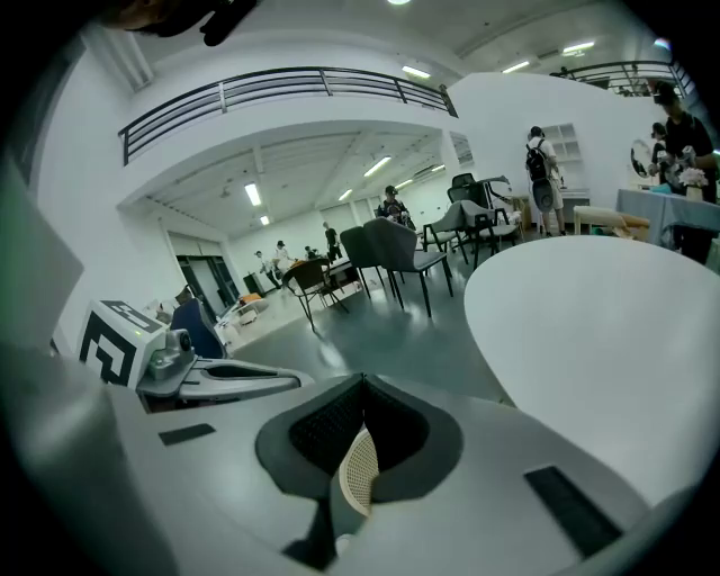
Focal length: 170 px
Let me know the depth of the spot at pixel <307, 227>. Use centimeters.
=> Around 506.2 cm.
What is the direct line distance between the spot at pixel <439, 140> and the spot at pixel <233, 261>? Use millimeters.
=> Around 6611 mm.
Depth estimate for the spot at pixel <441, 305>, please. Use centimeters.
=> Around 142.3 cm.
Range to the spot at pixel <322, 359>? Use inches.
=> Around 52.7 in.
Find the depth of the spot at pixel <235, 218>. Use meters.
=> Around 4.313 m.
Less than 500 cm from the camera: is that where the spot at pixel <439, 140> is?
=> Yep.
